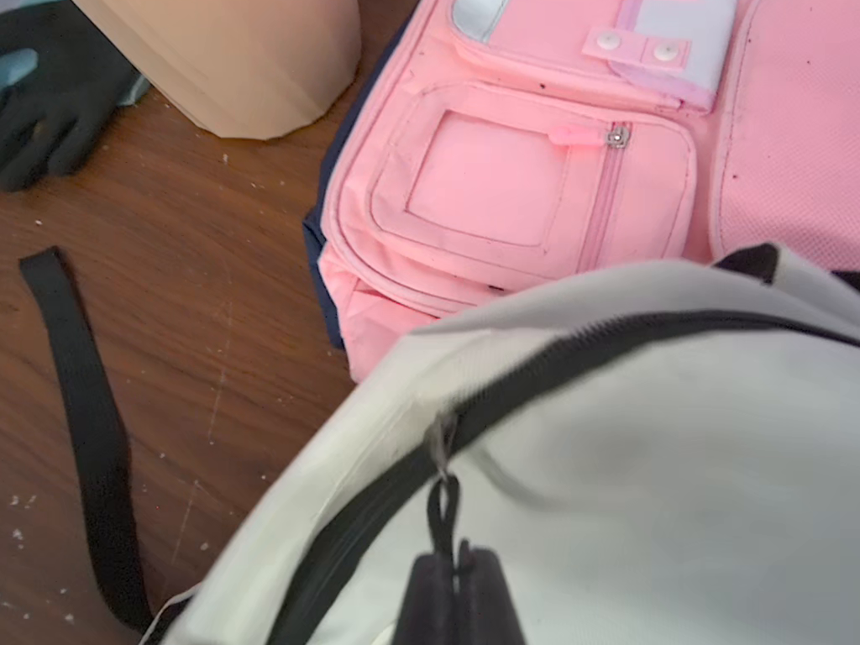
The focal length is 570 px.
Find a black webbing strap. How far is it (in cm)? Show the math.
Position in the image: (99, 436)
Opposite edges: (48, 249), (140, 631)
Size in pixels = sqrt((140 - 48)^2 + (631 - 249)^2) = 393 px
Real size ≈ 25.3 cm
Depth = focal length * real size / size in pixels = 570 * 25.3 / 393 = 36.7 cm
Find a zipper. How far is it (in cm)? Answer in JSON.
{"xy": [620, 131], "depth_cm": 31.3}
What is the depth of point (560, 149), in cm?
31.7
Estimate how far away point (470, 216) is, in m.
0.301
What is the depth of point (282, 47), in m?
0.359
